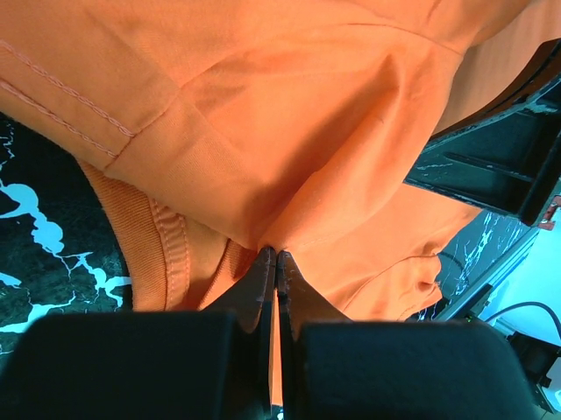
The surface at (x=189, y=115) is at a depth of 12.0cm.
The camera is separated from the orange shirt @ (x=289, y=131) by 15.6cm.
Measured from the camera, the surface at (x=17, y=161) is 10.1cm away.
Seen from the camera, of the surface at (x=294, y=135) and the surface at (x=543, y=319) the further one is the surface at (x=543, y=319).
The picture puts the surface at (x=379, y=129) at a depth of 17.6cm.
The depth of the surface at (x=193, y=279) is 15.8cm.
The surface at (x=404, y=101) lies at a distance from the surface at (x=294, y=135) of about 7.5cm.
